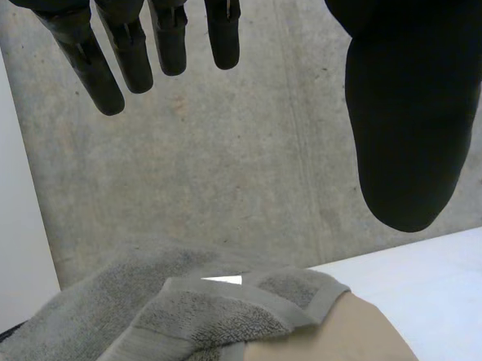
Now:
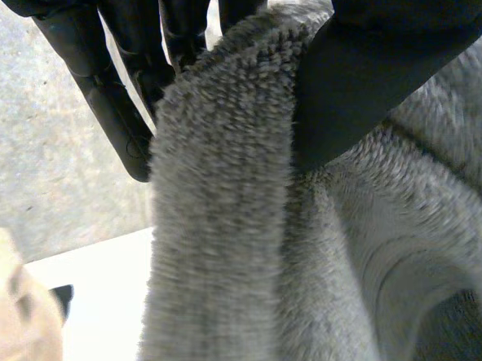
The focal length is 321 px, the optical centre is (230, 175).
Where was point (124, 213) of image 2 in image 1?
[300, 248]
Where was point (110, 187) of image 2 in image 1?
[288, 225]
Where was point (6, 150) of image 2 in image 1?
[211, 193]
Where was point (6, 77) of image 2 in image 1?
[211, 135]
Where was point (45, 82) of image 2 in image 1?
[238, 136]
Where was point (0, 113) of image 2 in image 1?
[207, 164]
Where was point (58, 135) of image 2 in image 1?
[247, 180]
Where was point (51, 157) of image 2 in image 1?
[242, 198]
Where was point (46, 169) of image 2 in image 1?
[238, 208]
